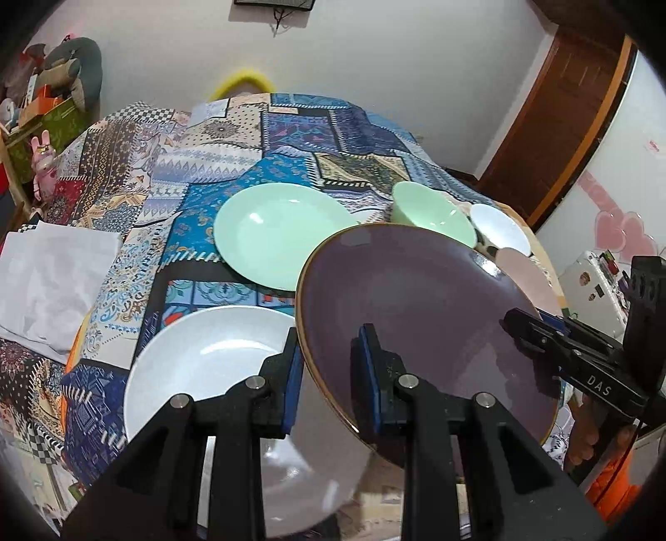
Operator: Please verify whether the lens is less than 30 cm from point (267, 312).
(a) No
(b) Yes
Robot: (b) Yes
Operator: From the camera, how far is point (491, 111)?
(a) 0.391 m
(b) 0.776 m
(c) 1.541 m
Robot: (c) 1.541 m
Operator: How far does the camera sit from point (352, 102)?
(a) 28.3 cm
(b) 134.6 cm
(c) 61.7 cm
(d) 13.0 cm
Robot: (b) 134.6 cm
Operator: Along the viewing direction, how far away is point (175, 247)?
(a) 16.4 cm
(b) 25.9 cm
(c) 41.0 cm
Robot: (b) 25.9 cm
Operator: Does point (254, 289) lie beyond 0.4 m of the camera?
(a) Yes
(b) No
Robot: (b) No
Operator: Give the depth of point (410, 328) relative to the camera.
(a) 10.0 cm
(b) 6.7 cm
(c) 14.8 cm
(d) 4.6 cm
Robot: (c) 14.8 cm
